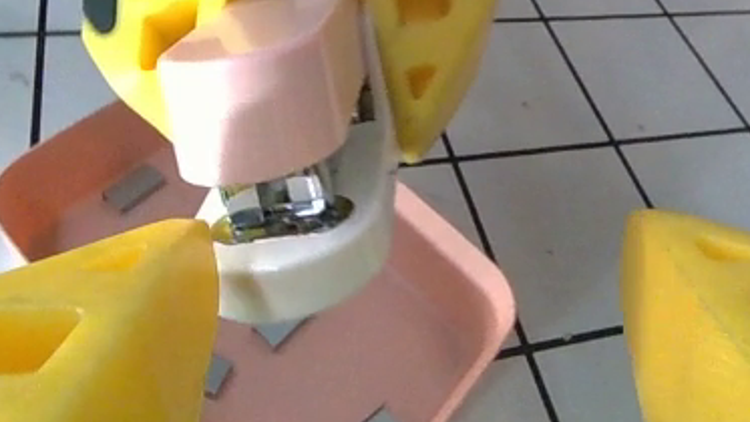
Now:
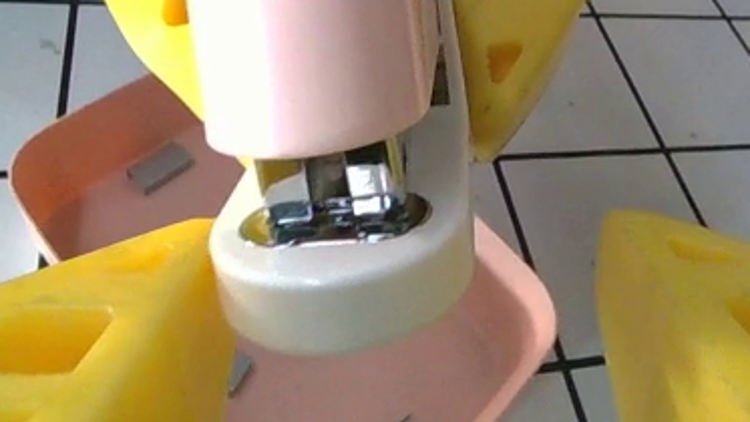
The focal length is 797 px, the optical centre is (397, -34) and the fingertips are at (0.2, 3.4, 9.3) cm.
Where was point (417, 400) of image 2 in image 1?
[390, 390]
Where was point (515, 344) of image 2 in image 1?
[479, 332]
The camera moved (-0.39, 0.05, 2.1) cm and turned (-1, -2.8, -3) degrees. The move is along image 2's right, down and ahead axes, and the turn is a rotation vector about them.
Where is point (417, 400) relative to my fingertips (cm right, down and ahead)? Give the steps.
Same point in image 1: (390, 390)
Lens distortion: small
Corrected for the turn = (390, 390) rotated by (1, 2.8, 3) degrees = (407, 372)
Parallax in y = 372 - 400 = -28 px
Pixels from centre = 372 - (-34) = 406 px
Depth = (focal length * move down - pixels from centre * move ahead) / parallax = (797 * 0.05 - 406 * 2.1) / (-28) = (39.85 - 852.6) / (-28) = -812.75 / (-28) = 29.0 cm
Right of the camera: about 0.7 cm
Down from the camera: about 16.0 cm
From the fingertips = (right, down, depth) - fingertips = (0.7, 16.0, 29.0) - (0.2, 3.4, 9.3) = (0.5, 12.6, 19.7) cm
Would closing now pinch that exact spot? no
